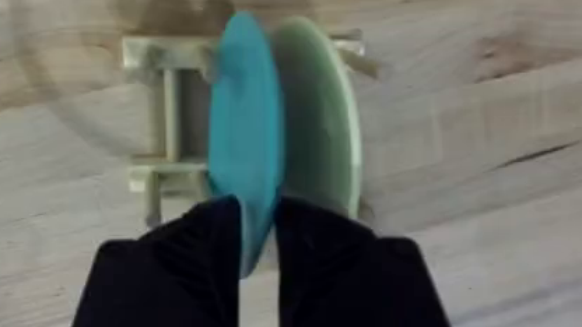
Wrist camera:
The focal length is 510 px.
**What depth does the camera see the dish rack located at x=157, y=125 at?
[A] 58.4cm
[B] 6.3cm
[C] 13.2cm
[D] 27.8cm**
[D] 27.8cm

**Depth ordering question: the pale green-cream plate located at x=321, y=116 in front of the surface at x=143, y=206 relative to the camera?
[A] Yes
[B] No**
[A] Yes

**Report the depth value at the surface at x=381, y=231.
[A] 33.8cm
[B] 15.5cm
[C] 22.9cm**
[A] 33.8cm

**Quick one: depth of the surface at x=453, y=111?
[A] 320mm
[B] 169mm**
[A] 320mm

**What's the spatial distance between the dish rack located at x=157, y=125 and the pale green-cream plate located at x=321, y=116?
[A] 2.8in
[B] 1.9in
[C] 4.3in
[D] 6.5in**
[C] 4.3in

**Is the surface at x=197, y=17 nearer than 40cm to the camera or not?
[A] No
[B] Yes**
[B] Yes

